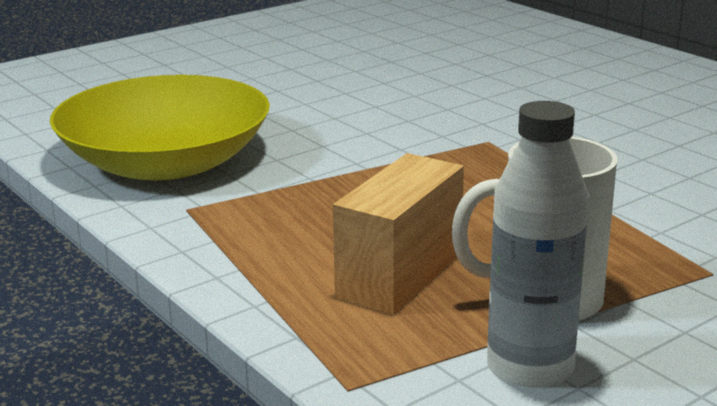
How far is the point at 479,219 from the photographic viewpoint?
843 mm

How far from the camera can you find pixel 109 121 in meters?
0.988

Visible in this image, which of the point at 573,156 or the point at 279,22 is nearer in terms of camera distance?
the point at 573,156

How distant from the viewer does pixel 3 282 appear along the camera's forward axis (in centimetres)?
240.6

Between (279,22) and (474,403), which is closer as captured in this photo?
(474,403)

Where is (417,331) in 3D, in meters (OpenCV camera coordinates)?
(0.037, 0.082, 0.700)

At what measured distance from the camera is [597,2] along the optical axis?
1296 millimetres

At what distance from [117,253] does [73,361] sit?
4.585 ft

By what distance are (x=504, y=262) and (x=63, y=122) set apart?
475 millimetres

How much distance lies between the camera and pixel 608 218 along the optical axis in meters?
0.692

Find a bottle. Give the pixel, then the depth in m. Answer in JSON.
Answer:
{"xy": [538, 252], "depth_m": 0.606}

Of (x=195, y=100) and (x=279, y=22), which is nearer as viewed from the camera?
(x=195, y=100)

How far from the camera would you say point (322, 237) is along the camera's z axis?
81.9 cm

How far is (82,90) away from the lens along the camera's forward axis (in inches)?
44.29

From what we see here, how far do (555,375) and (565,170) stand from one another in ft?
0.418

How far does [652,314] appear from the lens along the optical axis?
0.717m

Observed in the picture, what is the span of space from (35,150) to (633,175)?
52.3cm

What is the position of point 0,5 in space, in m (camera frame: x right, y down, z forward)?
(-1.460, -0.805, 4.480)
